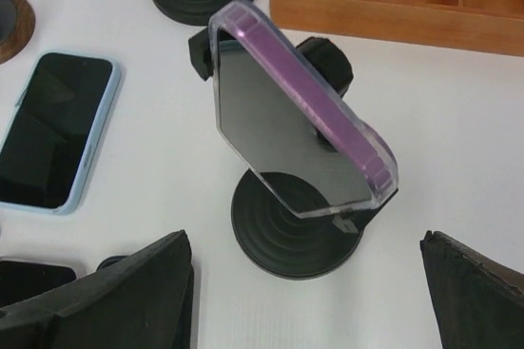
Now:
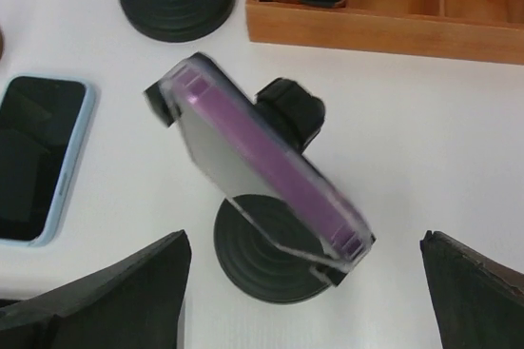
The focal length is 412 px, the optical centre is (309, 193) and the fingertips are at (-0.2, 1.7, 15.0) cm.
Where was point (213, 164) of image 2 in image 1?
[241, 123]
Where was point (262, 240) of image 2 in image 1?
[280, 212]
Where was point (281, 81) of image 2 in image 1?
[314, 39]
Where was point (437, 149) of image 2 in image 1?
[451, 141]
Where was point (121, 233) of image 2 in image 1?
[141, 206]
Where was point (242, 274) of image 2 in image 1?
[257, 249]
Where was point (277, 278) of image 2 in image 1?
[292, 253]
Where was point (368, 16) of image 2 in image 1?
[388, 4]
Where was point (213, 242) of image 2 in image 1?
[230, 218]
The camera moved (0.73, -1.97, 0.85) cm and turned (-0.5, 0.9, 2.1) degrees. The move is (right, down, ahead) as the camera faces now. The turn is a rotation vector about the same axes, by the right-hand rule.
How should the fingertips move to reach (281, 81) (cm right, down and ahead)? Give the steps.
In image 1: (314, 39)
Lens distortion: small
Without the rotation = (314, 39) rotated by (0.5, -0.9, -2.1) degrees = (302, 35)
Parallax in y = 35 - 81 = -46 px
Pixels from centre = 35 - 193 = -158 px
Depth = (focal length * move down - pixels from centre * move ahead) / parallax = (412 * (-1.97) - (-158) * 0.85) / (-46) = (-811.64 - (-134.3)) / (-46) = -677.34 / (-46) = 14.7 cm
Right of the camera = (x - centre x) * depth / focal length = (281 - 309) * 14.7 / 412 = -1.0 cm
Down from the camera = (y - centre y) * depth / focal length = (81 - 193) * 14.7 / 412 = -4.0 cm
Offset = (right, down, depth) - fingertips = (-1.0, -4.0, 14.7) - (-0.2, 1.7, 15.0) = (-0.8, -5.7, -0.3) cm
Between the fingers? no
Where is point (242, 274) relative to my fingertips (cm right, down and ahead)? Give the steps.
In image 1: (257, 249)
Lens distortion: small
Without the rotation = (257, 249) rotated by (0.5, -0.9, -2.1) degrees = (253, 247)
Parallax in y = 247 - 274 = -27 px
Pixels from centre = 247 - 193 = 54 px
Depth = (focal length * move down - pixels from centre * move ahead) / parallax = (412 * (-1.97) - 54 * 0.85) / (-27) = (-811.64 - 45.9) / (-27) = -857.54 / (-27) = 31.8 cm
Right of the camera = (x - centre x) * depth / focal length = (242 - 309) * 31.8 / 412 = -5.2 cm
Down from the camera = (y - centre y) * depth / focal length = (274 - 193) * 31.8 / 412 = 6.3 cm
Offset = (right, down, depth) - fingertips = (-5.2, 6.3, 31.8) - (-0.2, 1.7, 15.0) = (-5.0, 4.6, 16.8) cm
Between the fingers? no
